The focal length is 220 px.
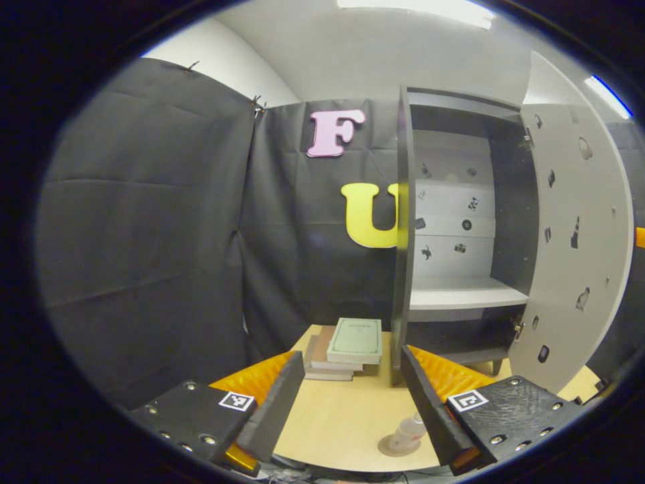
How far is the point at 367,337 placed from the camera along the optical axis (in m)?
0.69

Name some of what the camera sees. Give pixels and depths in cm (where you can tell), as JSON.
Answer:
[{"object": "round brown coaster", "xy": [394, 446]}, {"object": "pale green cover", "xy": [347, 346], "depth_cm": 63.7}, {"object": "pale wooden counter", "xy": [339, 417]}]

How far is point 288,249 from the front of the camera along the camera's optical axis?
1.02 metres

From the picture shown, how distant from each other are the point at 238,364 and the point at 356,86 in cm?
309.2

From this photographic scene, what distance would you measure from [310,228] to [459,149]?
764 mm

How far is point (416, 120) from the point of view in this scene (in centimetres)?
56.8

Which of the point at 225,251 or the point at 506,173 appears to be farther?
the point at 225,251

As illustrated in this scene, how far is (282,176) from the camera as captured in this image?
1048mm

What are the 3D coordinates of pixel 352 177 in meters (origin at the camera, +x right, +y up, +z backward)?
(0.135, 0.351, -0.970)

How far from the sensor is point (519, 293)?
16.42 inches

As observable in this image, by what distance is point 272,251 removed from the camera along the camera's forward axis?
1027 mm

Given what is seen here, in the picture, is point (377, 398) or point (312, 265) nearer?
point (377, 398)

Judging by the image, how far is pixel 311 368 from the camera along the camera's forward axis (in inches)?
24.07

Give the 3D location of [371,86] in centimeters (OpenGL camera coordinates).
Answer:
(48.3, 209.6, -185.3)

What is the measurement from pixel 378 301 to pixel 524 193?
79.1 centimetres

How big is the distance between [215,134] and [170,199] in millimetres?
453

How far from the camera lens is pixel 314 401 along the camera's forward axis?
1.572 ft

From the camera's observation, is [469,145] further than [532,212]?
Yes
